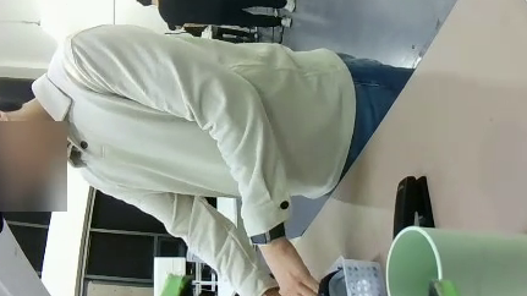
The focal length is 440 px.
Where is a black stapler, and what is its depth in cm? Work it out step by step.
Position in the image: (413, 203)
Edges: (395, 207), (430, 201)
Span in the image = √((430 − 395)² + (207 − 201)²) = 36 px
Actual span ≈ 5.1 cm
Depth = focal length × actual span ÷ span in the image = 440 × 5.1 ÷ 36 = 62.3 cm
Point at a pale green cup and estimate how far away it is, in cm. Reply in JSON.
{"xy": [466, 274], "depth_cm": 32.8}
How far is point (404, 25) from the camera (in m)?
2.34
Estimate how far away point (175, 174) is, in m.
0.91
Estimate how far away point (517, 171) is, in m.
0.44
